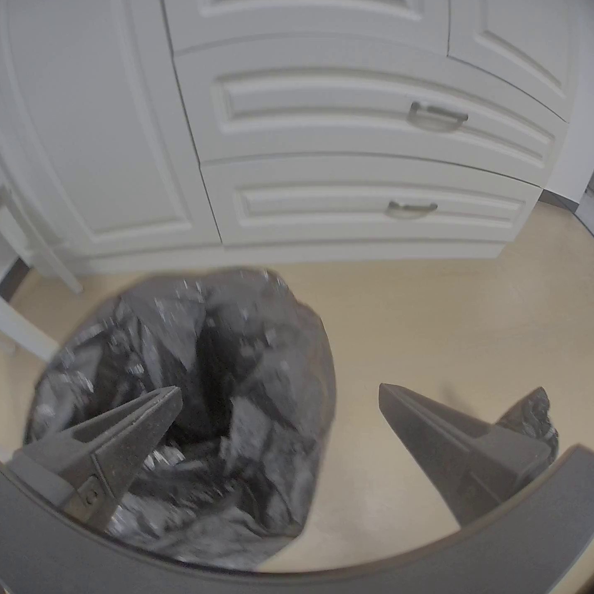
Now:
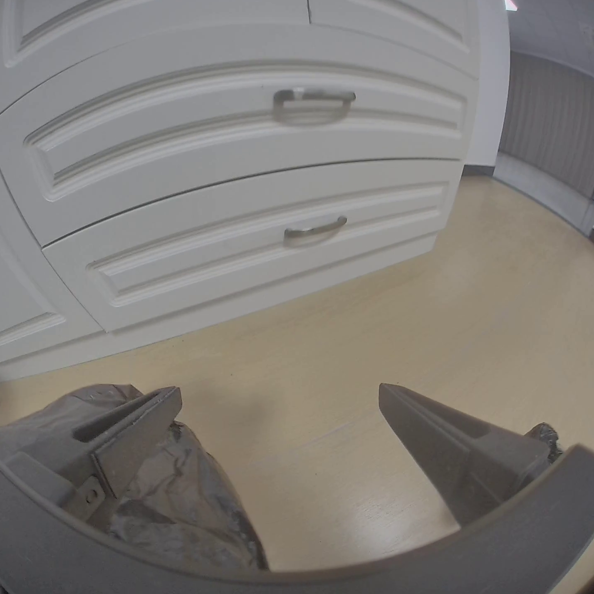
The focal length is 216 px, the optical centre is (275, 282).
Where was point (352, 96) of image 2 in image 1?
[465, 116]
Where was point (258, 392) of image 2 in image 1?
[335, 318]
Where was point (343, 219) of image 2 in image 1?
[434, 206]
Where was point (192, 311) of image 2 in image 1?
[296, 245]
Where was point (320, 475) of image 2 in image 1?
[367, 391]
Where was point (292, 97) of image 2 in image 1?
[420, 107]
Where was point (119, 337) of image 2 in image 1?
[229, 252]
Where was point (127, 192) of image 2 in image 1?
[289, 142]
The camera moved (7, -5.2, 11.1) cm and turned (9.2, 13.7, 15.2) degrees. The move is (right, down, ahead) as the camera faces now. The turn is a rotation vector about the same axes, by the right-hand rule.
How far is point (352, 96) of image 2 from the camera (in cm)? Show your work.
In image 1: (465, 116)
Lens distortion: too large to triangulate
Depth ≈ 21.6 cm
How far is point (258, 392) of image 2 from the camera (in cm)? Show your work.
In image 1: (335, 318)
Lens distortion: too large to triangulate
Depth ≈ 31.9 cm
